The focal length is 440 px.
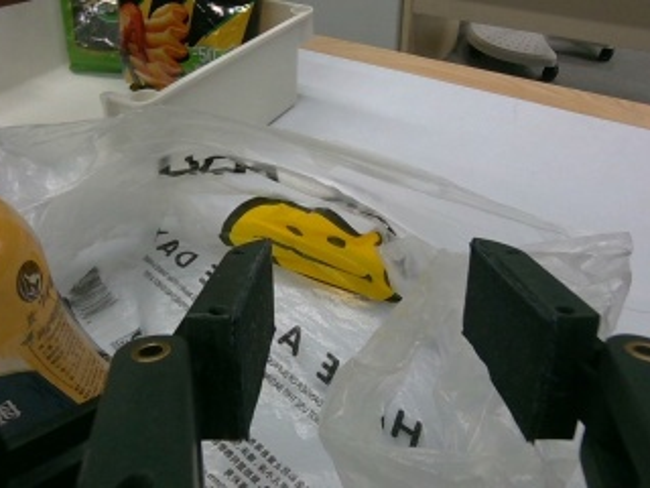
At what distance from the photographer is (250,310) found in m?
0.083

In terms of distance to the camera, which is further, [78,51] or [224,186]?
[78,51]

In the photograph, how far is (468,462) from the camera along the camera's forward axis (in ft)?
0.590

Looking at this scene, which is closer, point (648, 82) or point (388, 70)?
point (388, 70)

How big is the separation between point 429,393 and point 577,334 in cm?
14.9

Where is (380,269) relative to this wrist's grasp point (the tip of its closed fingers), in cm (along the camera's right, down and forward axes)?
(1.9, 0.7, 12.3)

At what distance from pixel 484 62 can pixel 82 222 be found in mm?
1963

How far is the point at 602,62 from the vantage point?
1802 mm

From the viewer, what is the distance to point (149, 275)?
25.9 cm

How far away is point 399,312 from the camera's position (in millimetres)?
230

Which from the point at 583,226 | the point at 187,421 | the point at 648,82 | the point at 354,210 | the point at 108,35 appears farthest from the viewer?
the point at 648,82

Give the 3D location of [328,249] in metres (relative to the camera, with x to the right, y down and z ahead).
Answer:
(0.002, 0.003, 0.245)

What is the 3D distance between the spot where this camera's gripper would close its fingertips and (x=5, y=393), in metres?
0.107

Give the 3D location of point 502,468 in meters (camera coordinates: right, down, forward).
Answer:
(0.072, 0.091, 0.176)

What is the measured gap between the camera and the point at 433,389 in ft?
0.678

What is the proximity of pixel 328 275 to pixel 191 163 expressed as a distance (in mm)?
97

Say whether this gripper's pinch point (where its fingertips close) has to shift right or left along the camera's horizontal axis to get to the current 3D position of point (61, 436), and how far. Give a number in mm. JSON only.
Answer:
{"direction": "left", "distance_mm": 48}

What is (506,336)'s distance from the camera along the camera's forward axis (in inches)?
3.25

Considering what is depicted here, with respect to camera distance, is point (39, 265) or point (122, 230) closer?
point (39, 265)

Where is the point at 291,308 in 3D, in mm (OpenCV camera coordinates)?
(-18, 34, 237)

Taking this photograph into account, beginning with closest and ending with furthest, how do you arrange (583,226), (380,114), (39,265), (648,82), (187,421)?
(187,421) < (39,265) < (583,226) < (380,114) < (648,82)

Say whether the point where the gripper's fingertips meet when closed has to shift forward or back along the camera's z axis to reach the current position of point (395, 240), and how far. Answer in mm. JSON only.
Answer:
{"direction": "forward", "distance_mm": 108}

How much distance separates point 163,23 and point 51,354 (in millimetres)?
311

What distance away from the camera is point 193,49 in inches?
14.03

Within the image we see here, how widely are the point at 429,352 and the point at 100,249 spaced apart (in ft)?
0.641

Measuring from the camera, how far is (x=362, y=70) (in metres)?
0.461
